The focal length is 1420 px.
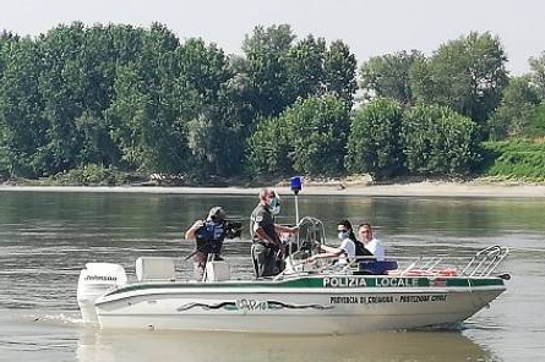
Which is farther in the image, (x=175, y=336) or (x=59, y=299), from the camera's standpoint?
(x=59, y=299)

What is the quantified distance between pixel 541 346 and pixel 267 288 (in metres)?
4.07

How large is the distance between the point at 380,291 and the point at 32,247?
2103cm

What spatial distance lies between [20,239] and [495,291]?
25.4 metres

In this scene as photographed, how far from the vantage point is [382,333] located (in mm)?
21069

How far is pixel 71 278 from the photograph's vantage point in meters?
30.6

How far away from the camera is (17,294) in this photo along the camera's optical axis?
89.7 feet

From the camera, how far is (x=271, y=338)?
68.4ft

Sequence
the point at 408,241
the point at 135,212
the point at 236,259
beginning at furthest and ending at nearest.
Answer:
the point at 135,212
the point at 408,241
the point at 236,259

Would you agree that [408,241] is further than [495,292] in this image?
Yes

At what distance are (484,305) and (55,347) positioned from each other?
21.0 ft

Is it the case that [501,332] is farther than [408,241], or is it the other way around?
[408,241]

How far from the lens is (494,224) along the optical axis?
52.1 metres

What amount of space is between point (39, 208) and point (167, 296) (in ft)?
167

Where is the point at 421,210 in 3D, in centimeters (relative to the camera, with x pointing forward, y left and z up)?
(6549, -691, -139)

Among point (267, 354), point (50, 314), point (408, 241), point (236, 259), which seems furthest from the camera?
point (408, 241)

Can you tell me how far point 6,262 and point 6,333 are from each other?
1305 cm

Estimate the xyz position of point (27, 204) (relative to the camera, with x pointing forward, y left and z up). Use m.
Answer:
(76.92, 13.23, -1.29)

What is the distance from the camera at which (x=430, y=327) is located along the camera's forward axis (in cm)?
2130

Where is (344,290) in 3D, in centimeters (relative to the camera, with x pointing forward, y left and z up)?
(2057, -105, -159)

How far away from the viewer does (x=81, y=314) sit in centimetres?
2364

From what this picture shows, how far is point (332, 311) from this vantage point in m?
20.7

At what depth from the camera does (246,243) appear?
42.0 m
